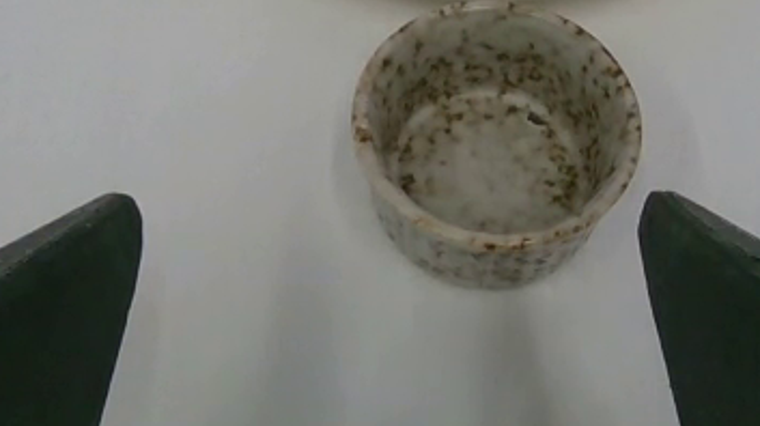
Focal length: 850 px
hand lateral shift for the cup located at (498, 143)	2.9 centimetres to the right.
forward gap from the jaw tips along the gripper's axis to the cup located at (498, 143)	6.7 centimetres.
